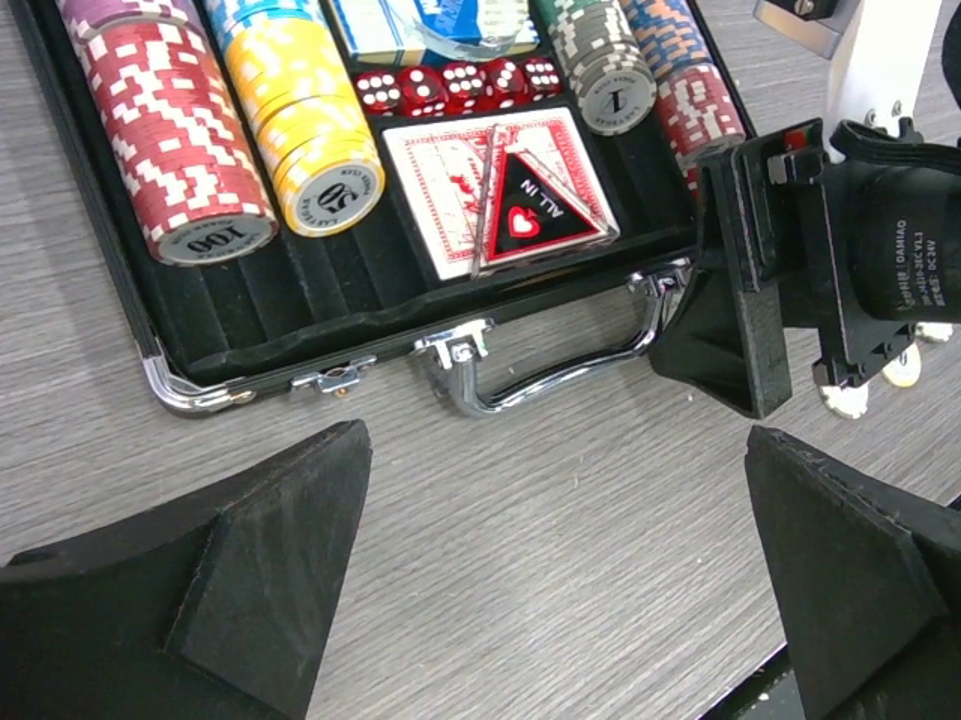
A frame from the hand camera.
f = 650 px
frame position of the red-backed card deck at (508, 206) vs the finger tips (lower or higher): higher
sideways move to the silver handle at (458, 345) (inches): left 1.4
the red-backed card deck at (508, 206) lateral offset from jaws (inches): left 0.8
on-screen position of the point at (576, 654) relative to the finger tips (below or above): below
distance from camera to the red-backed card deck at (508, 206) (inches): 10.4
